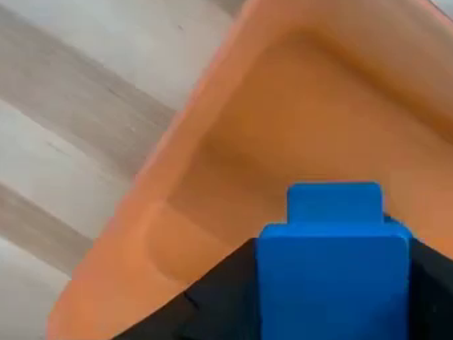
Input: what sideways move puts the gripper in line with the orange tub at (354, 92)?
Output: 0.6 inches right
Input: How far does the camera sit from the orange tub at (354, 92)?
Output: ~6.8 inches
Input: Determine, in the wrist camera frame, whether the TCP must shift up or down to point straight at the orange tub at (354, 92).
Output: Up
